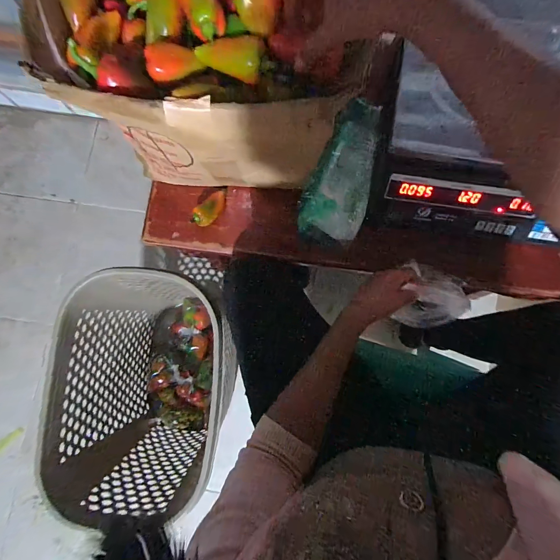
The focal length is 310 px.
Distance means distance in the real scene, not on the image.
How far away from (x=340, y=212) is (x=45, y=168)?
99.1cm

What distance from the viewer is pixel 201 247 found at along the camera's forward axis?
55.8cm

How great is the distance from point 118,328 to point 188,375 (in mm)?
234

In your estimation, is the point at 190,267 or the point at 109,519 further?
the point at 190,267

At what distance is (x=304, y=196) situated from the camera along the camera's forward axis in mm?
548

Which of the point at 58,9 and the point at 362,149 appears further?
the point at 362,149

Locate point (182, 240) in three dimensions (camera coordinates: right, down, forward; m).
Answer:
(-0.177, -0.072, 0.564)

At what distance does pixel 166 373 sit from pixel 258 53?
0.786 m

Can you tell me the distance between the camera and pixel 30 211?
1005mm

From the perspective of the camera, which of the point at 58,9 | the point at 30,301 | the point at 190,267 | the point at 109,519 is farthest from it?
the point at 30,301

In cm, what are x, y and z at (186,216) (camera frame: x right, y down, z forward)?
(-17.1, -11.6, 57.1)

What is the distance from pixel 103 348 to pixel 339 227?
0.580 m

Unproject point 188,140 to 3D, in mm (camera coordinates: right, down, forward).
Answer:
(-107, -163, 365)

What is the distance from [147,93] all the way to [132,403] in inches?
29.86

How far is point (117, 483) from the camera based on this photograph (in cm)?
63.6

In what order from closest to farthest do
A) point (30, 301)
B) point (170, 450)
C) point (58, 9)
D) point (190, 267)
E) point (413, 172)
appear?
1. point (58, 9)
2. point (413, 172)
3. point (170, 450)
4. point (190, 267)
5. point (30, 301)

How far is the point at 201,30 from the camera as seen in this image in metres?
0.337

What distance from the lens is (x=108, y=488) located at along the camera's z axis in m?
0.615

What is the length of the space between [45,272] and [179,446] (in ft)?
2.596

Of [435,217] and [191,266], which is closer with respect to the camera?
[435,217]

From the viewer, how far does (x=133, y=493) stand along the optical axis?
0.617 meters

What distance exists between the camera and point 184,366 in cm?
87.0

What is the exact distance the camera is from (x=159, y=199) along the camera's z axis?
0.563 m
